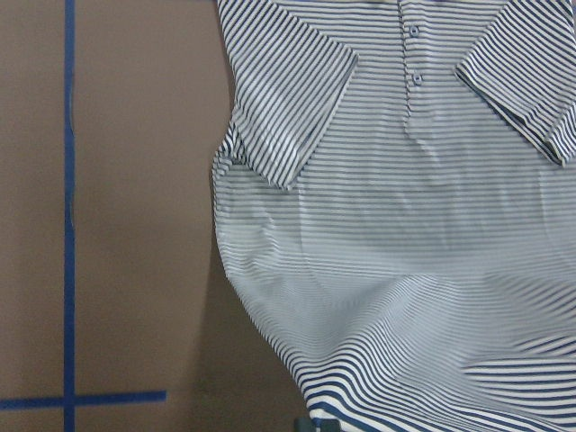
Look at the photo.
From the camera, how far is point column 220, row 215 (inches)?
17.0 inches

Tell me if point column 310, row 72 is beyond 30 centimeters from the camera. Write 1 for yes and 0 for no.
1

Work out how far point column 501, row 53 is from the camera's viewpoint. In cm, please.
46.8 centimeters

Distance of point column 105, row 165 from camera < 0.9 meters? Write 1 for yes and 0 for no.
1

